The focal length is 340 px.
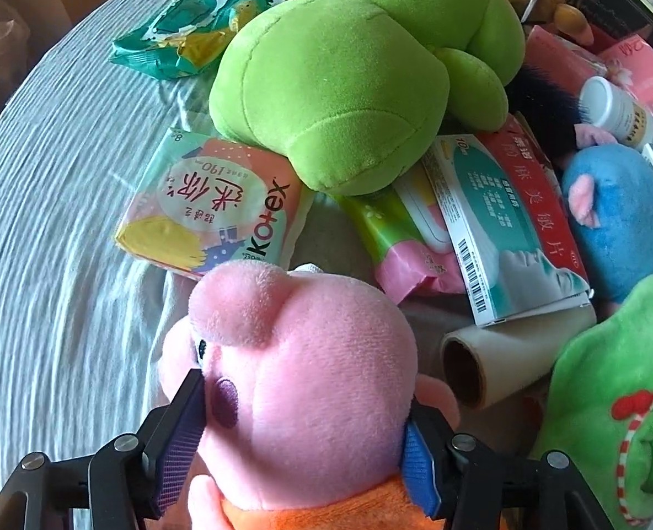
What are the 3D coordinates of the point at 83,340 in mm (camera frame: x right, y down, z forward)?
(-137, 41, 155)

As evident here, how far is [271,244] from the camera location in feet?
0.475

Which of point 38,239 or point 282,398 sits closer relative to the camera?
point 282,398

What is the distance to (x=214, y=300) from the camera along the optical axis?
9.6 cm

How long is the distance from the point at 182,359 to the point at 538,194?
0.193m

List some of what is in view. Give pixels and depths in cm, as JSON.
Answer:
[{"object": "red-white box", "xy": [506, 218], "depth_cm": 15.4}, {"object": "pink pig", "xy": [303, 379], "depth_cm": 8.8}]

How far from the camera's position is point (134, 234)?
13.3 centimetres

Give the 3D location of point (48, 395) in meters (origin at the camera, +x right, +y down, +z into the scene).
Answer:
(-0.161, 0.074, 0.140)

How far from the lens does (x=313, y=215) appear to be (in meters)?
0.192

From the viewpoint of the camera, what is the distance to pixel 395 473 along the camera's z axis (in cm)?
8.8

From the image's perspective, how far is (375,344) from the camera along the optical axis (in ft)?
0.305

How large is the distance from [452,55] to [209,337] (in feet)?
0.560

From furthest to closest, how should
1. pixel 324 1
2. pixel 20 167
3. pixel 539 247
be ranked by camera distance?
pixel 20 167, pixel 539 247, pixel 324 1

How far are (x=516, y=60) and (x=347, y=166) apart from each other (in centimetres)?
14.7

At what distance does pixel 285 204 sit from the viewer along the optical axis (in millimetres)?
151

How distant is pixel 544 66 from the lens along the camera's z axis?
0.202 meters

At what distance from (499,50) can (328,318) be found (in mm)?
180

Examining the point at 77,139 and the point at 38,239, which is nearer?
the point at 38,239
